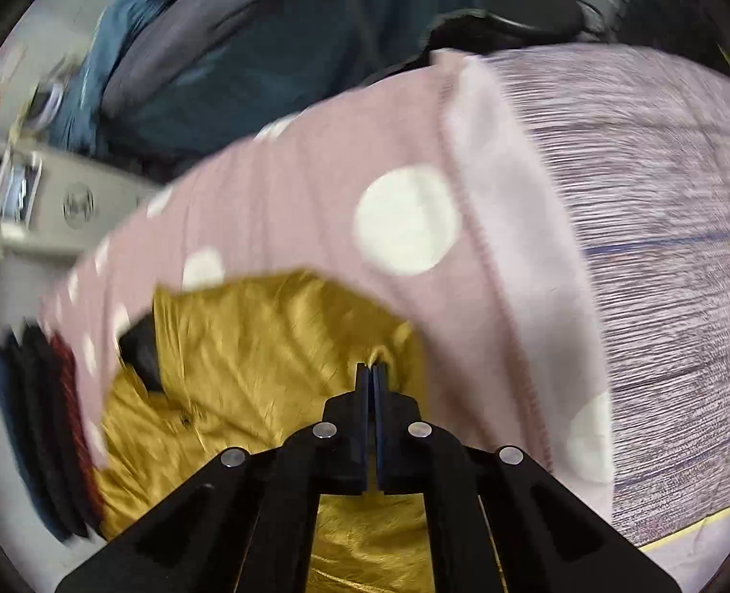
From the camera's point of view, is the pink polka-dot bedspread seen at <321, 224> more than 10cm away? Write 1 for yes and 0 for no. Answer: 1
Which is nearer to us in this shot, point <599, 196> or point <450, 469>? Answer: Point <450, 469>
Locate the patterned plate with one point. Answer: I can't answer that: there isn't a patterned plate in the photo.
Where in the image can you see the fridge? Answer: I can't answer that: there isn't a fridge in the photo.
